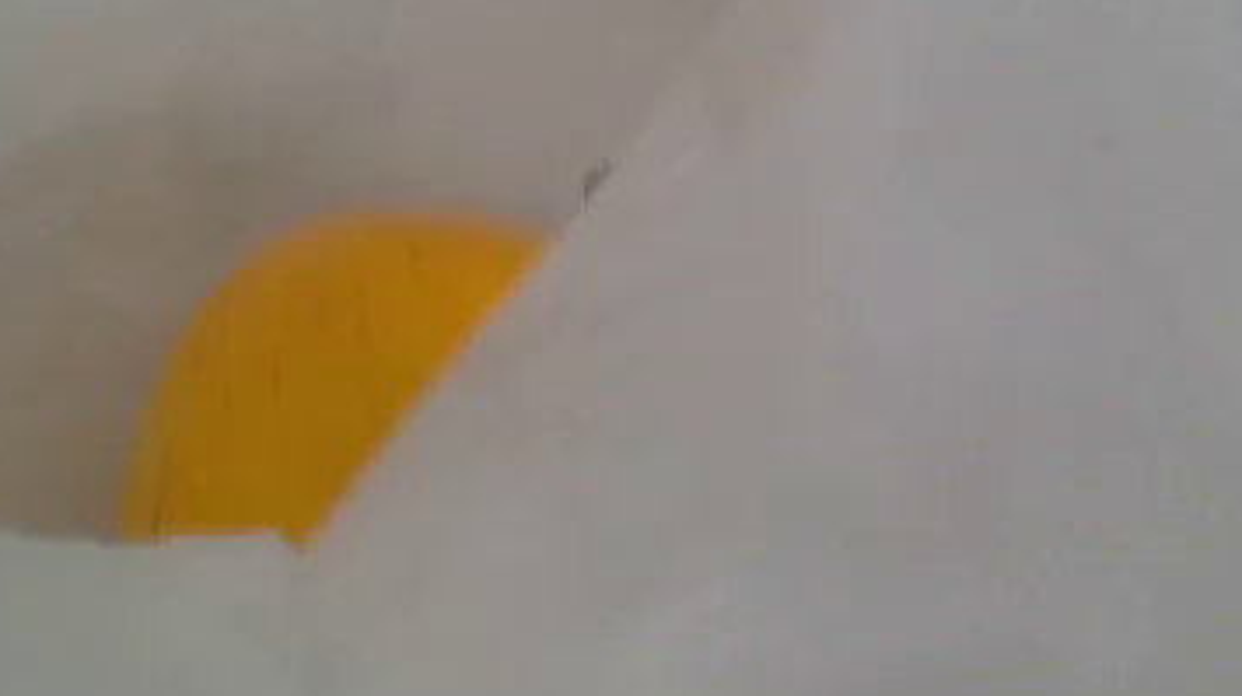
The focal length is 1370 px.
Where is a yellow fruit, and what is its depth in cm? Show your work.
Location: (295, 372)
Opposite edges: (164, 533), (418, 221)
Span in the image = √((418 - 164)² + (533 - 221)²) = 402 px
True span ≈ 5.5 cm
Depth = focal length × true span / span in the image = 1370 × 5.5 / 402 = 18.7 cm
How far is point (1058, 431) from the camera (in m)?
0.237
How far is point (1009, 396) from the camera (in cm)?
23.7
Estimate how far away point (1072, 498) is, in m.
0.232
